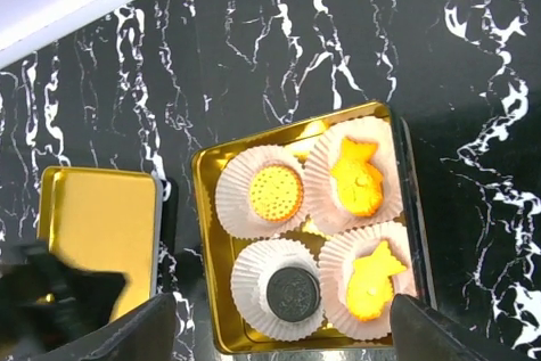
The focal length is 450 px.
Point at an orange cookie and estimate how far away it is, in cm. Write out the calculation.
Pixel: (276, 187)
Endpoints: (276, 165), (276, 221)
Span in pixels = 221 - 165 = 56 px
Physical span ~ 4.7 cm
Distance from the camera = focal length * physical span / span in pixels = 450 * 4.7 / 56 = 37.8 cm
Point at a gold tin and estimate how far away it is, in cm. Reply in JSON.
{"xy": [235, 337], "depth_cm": 37.7}
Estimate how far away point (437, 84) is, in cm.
33.4
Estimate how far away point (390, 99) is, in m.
0.350
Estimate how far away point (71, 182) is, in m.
0.510
